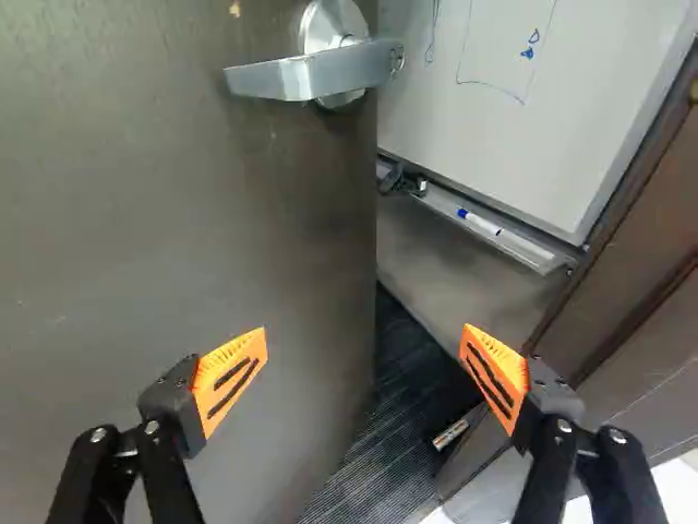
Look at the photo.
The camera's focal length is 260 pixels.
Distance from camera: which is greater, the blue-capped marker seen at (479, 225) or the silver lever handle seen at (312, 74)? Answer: the blue-capped marker
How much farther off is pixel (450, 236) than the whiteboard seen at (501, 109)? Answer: 316 millimetres
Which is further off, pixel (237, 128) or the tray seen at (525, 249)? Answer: the tray seen at (525, 249)
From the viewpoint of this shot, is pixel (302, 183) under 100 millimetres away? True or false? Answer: false
